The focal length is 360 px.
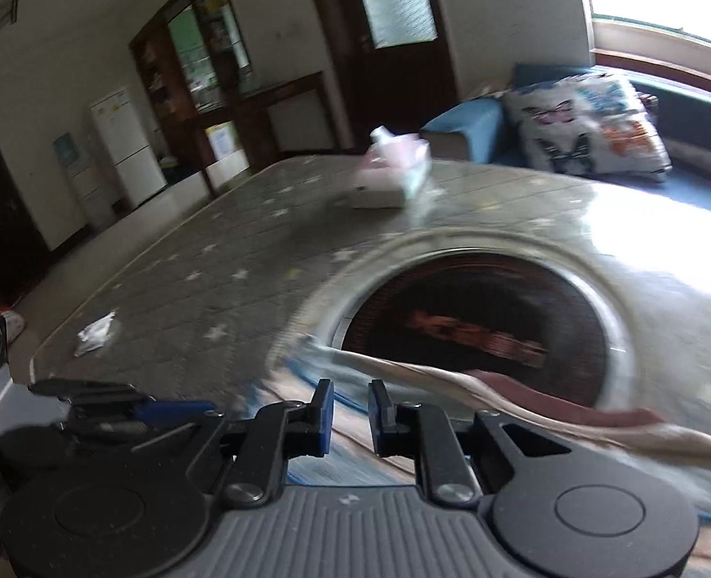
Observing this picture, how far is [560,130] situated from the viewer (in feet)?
3.600

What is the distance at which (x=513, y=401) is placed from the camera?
8.12 inches

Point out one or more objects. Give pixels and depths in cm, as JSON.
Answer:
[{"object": "cloth", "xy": [445, 382], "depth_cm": 22.0}, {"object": "crumpled wrapper", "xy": [96, 332], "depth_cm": 38.9}]

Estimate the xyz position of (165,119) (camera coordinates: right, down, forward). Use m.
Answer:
(-2.457, -2.230, 3.801)

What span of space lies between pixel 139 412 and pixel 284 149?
299.1 cm

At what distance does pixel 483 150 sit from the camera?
3.930 feet

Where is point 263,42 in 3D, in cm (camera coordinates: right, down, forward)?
(-70.9, -193.5, 224.4)

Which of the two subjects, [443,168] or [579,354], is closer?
[579,354]

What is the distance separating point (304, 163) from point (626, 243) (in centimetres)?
60.7

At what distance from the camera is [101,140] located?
3060 millimetres

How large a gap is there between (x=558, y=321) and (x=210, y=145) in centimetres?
449.7

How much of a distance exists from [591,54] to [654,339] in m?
1.785

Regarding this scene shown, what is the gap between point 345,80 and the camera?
2.167m

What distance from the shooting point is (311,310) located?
33.8 centimetres

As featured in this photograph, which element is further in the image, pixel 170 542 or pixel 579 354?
pixel 579 354

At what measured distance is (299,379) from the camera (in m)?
0.275

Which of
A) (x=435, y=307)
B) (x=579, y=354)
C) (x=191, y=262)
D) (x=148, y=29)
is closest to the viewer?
(x=579, y=354)

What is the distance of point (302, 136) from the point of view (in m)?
2.664
